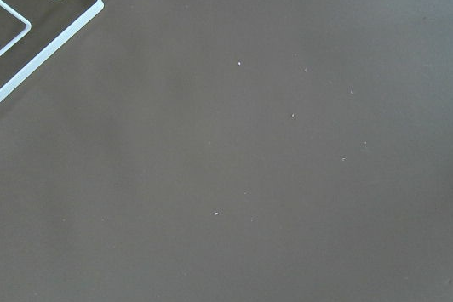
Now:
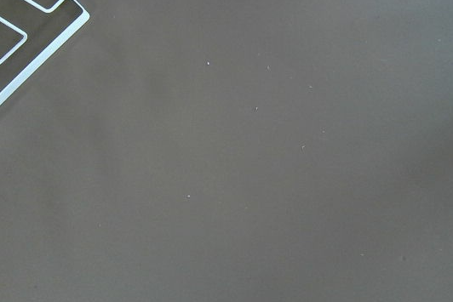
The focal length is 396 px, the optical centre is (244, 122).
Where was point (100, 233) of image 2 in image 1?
[114, 255]
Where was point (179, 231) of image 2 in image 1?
[205, 253]
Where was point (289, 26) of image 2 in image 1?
[328, 25]
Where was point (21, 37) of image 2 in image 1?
[24, 26]
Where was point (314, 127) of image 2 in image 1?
[355, 137]
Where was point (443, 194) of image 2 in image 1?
out of view
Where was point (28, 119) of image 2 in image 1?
[31, 122]
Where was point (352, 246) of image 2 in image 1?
[396, 268]
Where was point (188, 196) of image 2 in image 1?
[216, 212]
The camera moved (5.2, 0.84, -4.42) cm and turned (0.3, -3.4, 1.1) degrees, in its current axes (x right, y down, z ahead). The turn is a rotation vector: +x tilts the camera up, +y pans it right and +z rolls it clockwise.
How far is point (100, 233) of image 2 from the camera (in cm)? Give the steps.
Same point in image 1: (114, 255)
Lens distortion: small
Without the rotation = (114, 255) rotated by (-0.3, 3.4, -1.1) degrees = (142, 257)
Parallax in x = 142 - 100 = 42 px
Pixels from centre = 142 - 244 = -102 px
Depth = (focal length · move right - pixels from centre · move ahead) / parallax = (396 · 5.2 - (-102) · (-4.42)) / 42 = (2059.2 - 450.84) / 42 = 1608.36 / 42 = 38.3 cm
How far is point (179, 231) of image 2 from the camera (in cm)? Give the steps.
Same point in image 1: (205, 253)
Lens distortion: small
Without the rotation = (205, 253) rotated by (-0.3, 3.4, -1.1) degrees = (231, 255)
Parallax in x = 231 - 179 = 52 px
Pixels from centre = 231 - 244 = -13 px
Depth = (focal length · move right - pixels from centre · move ahead) / parallax = (396 · 5.2 - (-13) · (-4.42)) / 52 = (2059.2 - 57.46) / 52 = 2001.74 / 52 = 38.5 cm
